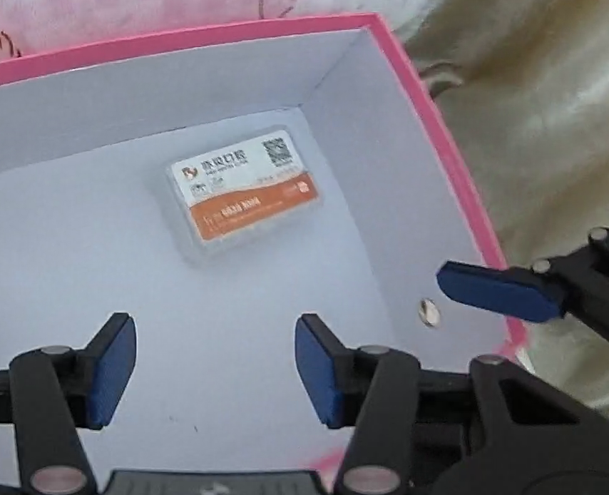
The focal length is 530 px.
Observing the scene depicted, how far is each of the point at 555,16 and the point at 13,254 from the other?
0.607 meters

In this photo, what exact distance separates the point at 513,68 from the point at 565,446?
627 millimetres

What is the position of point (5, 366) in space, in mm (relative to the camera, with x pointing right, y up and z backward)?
(-155, -67, -246)

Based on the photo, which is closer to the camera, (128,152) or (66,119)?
(66,119)

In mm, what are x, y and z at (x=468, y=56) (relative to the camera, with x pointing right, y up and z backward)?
(233, 252, -674)

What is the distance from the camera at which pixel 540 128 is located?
22.53 inches

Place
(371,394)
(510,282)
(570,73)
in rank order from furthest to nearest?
(570,73) → (510,282) → (371,394)

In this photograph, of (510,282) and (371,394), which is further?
(510,282)

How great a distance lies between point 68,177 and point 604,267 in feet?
0.910

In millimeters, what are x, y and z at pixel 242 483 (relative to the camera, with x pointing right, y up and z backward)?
(-7, -30, -63)

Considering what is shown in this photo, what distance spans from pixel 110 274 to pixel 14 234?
6.0 cm

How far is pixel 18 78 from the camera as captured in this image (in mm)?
196

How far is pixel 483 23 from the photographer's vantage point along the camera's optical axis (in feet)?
2.079

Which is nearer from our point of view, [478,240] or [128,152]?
[478,240]

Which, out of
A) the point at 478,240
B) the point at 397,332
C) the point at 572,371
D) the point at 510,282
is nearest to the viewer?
the point at 510,282

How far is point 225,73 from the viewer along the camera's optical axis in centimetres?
28.0

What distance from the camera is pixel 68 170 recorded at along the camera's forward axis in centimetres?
28.8

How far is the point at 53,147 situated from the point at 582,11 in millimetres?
554

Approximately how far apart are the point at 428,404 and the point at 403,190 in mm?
230

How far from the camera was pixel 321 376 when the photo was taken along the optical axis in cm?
12.1

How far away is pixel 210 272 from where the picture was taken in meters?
0.310

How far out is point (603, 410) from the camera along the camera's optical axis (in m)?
0.581

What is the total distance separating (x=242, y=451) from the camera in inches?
11.48
